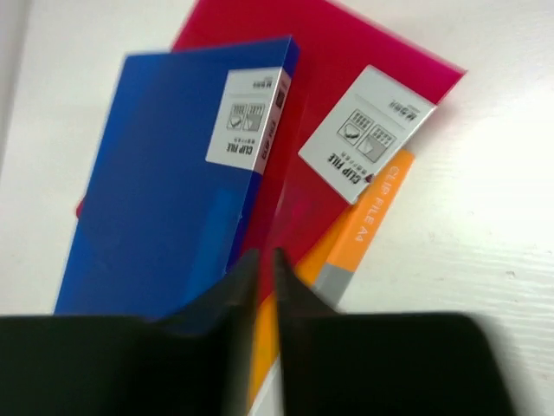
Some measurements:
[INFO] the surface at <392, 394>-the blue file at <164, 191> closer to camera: the surface at <392, 394>
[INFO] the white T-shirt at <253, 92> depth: not found
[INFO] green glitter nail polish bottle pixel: green glitter nail polish bottle not found
